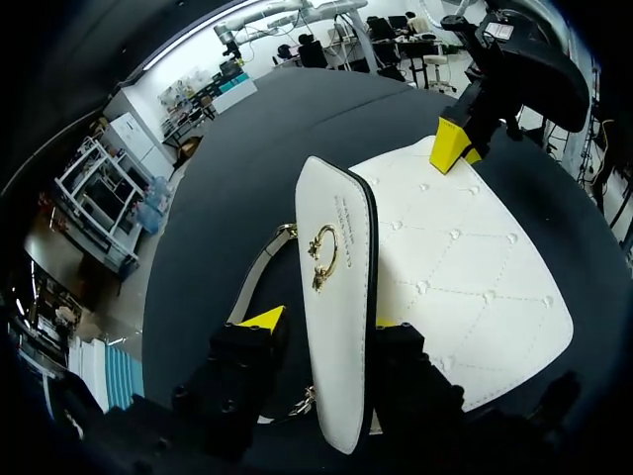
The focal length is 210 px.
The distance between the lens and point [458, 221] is 11 cm.
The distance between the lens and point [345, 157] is 28 cm.
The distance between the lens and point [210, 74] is 328 cm.
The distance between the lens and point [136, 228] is 262 cm.
